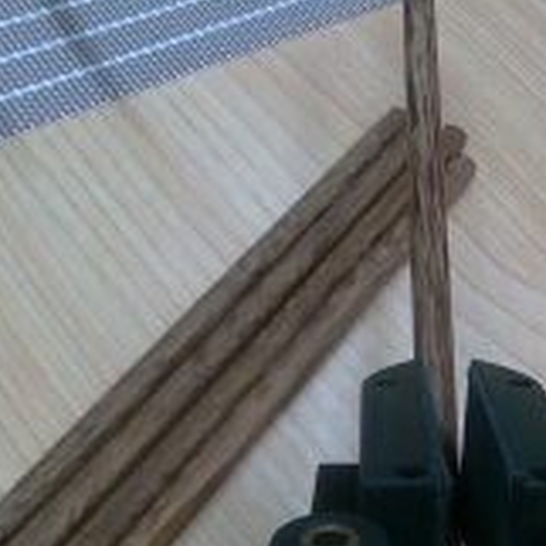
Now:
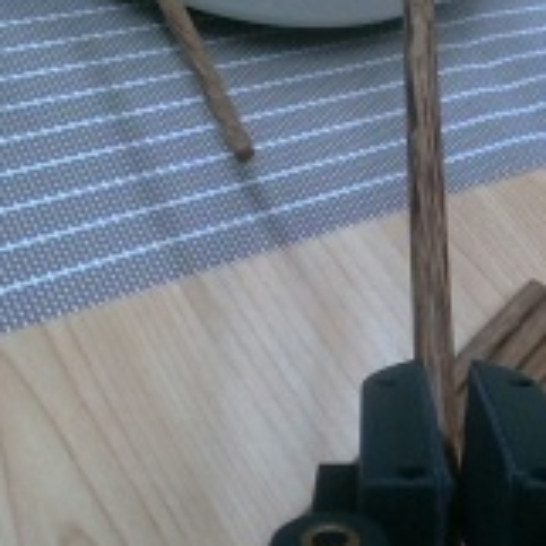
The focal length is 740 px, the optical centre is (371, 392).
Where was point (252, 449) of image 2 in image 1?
[84, 305]
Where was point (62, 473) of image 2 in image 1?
out of view
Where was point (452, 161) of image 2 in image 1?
out of view
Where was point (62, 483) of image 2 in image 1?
out of view
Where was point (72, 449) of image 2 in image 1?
out of view
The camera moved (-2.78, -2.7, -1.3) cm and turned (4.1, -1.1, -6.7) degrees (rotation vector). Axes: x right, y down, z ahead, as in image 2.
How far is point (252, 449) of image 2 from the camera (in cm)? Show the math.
Match in image 1: (84, 305)
Lens distortion: small
With the camera's turn undone = (84, 305) rotated by (-4.1, 1.1, 6.7) degrees = (111, 327)
Parallax in x = 111 - 252 = -141 px
Pixels from centre = 111 - 371 = -260 px
Depth = (focal length * move right - pixels from centre * move ahead) / parallax = (740 * (-2.78) - (-260) * (-1.3)) / (-141) = (-2057.2 - 338) / (-141) = -2395.2 / (-141) = 17.0 cm
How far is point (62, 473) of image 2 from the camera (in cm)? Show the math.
Match in image 1: out of view, so can't triangulate
Estimated depth ~ 15.8 cm
